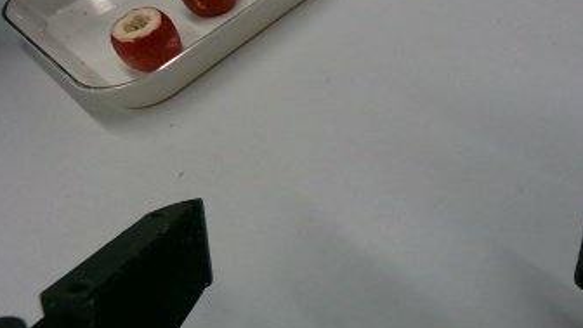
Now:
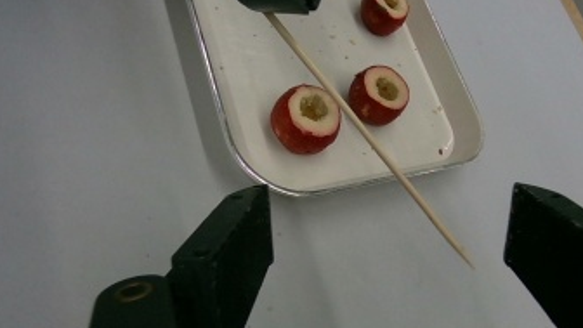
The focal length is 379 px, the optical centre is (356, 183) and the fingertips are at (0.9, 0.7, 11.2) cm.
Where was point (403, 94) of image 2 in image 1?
out of view
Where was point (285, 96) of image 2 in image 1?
[111, 32]
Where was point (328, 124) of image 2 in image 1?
[152, 23]
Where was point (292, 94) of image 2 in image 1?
[114, 26]
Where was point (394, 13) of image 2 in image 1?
out of view
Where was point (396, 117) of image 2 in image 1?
out of view
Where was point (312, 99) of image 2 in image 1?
[133, 19]
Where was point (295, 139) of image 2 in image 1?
[136, 54]
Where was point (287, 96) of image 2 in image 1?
[111, 30]
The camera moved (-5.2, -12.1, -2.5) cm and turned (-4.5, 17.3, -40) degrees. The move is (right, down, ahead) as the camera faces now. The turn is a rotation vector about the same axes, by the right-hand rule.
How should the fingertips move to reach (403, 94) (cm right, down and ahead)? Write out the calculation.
Same point in image 1: out of view, so can't triangulate
Depth by eye ≈ 19.4 cm
Right of the camera = (x - centre x) · depth / focal length = (403 - 356) · 19.4 / 379 = 2.4 cm
Down from the camera = (y - centre y) · depth / focal length = (94 - 183) · 19.4 / 379 = -4.6 cm
From the fingertips = (right, down, depth) - fingertips = (2.4, -4.6, 19.4) - (0.9, 0.7, 11.2) = (1.5, -5.3, 8.2) cm
Would closing now pinch that exact spot? no
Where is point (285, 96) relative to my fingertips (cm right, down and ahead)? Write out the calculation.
Same point in image 1: (111, 32)
Lens distortion: small
Corrected for the turn = (111, 32) rotated by (4.5, -17.3, 40) degrees = (130, -248)
Shift in y = -248 - 96 = -344 px
Pixels from centre = -248 - 183 = -431 px
Depth = (focal length · move down - pixels from centre · move ahead) / shift = (379 · (-12.1) - (-431) · (-2.5)) / (-344) = (-4585.9 - 1077.5) / (-344) = -5663.4 / (-344) = 16.5 cm
Right of the camera = (x - centre x) · depth / focal length = (285 - 356) · 16.5 / 379 = -3.1 cm
Down from the camera = (y - centre y) · depth / focal length = (96 - 183) · 16.5 / 379 = -3.8 cm
From the fingertips = (right, down, depth) - fingertips = (-3.1, -3.8, 16.5) - (0.9, 0.7, 11.2) = (-4.0, -4.5, 5.3) cm
Would closing now pinch that exact spot? no
